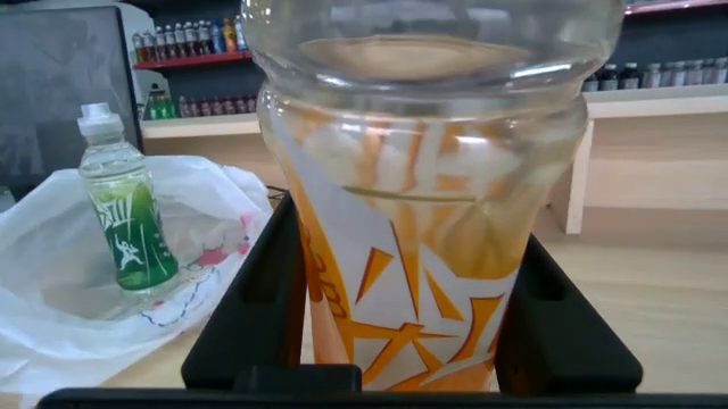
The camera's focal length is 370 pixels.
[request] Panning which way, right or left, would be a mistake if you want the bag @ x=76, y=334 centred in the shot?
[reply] right
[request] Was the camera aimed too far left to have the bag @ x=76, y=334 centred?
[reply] no
